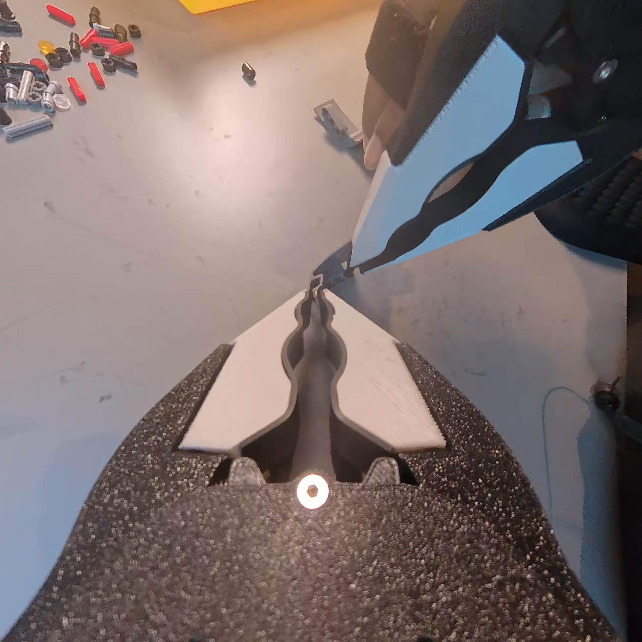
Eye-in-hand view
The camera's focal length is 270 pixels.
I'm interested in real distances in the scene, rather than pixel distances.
how far is it the spot at <607, 256> to the spot at <583, 559>
Round it.
approx. 10 inches
am i right that the spot at <418, 212> is further from camera than the spot at <627, 474>
no
Depth to the spot at <193, 190>, please. Round it.
approx. 7 inches
What depth does the camera see the spot at <607, 256> at? Round it.
approx. 10 inches
Roughly how far is the spot at <71, 312> from the spot at <193, 190> in the actual scene? Round it.
approx. 4 inches
In this picture, how far from the camera is the spot at <612, 456>? Round it.
approx. 8 inches
